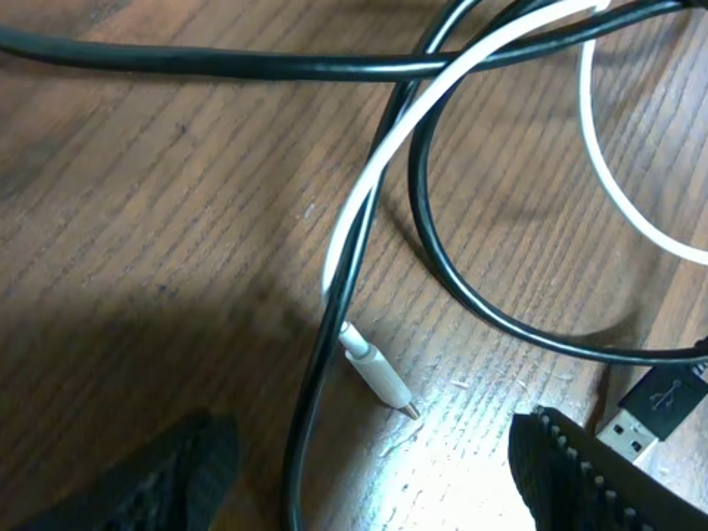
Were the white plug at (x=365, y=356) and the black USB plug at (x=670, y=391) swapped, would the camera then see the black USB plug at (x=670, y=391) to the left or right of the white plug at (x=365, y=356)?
Left
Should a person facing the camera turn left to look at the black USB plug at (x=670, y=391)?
Yes
